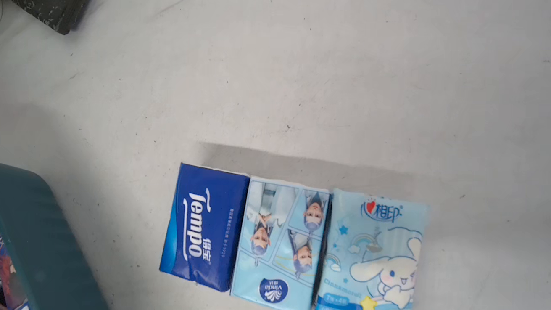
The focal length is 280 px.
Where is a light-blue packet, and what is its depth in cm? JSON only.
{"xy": [377, 227], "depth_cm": 15.8}
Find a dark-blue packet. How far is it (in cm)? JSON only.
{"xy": [201, 242], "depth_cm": 18.6}
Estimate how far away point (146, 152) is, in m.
0.239
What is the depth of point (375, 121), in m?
0.190
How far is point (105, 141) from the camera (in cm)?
25.3
